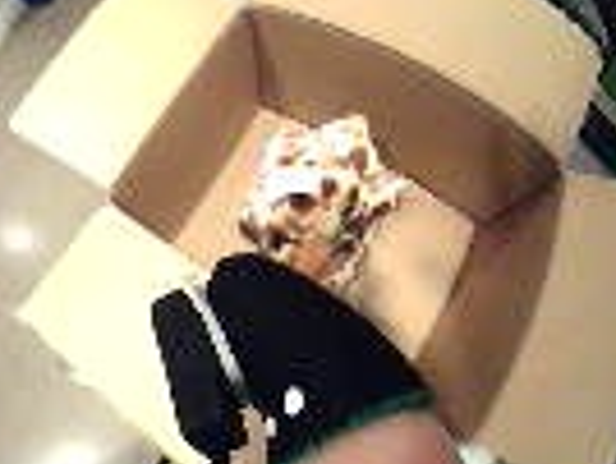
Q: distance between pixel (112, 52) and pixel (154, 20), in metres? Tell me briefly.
0.043 m
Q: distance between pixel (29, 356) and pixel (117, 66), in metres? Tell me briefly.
1.221 m
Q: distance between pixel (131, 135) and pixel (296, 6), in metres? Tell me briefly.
0.163 m
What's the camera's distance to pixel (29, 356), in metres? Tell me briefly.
0.936 m or so.
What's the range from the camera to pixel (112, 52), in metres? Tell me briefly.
The camera is 0.225 m from pixel (112, 52).
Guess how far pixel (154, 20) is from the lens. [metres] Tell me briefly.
Estimated at 0.239 m.
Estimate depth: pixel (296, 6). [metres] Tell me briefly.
0.262 m from the camera.
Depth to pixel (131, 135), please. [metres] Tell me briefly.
0.224 m, roughly.
